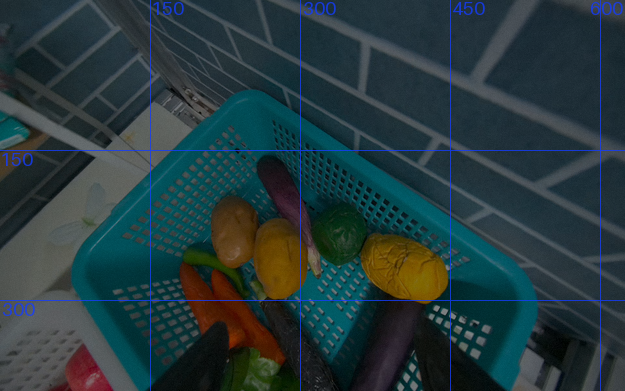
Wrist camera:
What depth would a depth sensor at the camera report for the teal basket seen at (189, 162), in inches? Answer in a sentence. By my estimate, the teal basket seen at (189, 162) is 9.9 inches from the camera.
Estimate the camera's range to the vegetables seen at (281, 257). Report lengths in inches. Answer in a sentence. The distance from the camera to the vegetables seen at (281, 257) is 9.5 inches.
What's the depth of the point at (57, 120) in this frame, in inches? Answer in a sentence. By my estimate, the point at (57, 120) is 13.9 inches from the camera.
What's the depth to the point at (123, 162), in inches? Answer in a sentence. Along the camera's viewing axis, the point at (123, 162) is 10.6 inches out.
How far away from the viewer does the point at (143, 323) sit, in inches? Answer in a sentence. In camera coordinates, the point at (143, 323) has a depth of 8.3 inches.
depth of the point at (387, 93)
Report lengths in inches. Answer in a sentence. The depth of the point at (387, 93) is 5.9 inches.
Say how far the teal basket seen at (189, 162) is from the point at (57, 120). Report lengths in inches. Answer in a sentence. The distance from the teal basket seen at (189, 162) to the point at (57, 120) is 11.7 inches.
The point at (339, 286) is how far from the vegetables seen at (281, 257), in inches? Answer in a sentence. The straight-line distance between the vegetables seen at (281, 257) and the point at (339, 286) is 3.6 inches.
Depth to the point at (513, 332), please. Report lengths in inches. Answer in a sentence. Along the camera's viewing axis, the point at (513, 332) is 6.5 inches out.
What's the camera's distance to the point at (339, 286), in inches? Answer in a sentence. The distance between the camera and the point at (339, 286) comes out to 11.2 inches.
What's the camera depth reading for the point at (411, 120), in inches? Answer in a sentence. The point at (411, 120) appears at a camera distance of 6.0 inches.
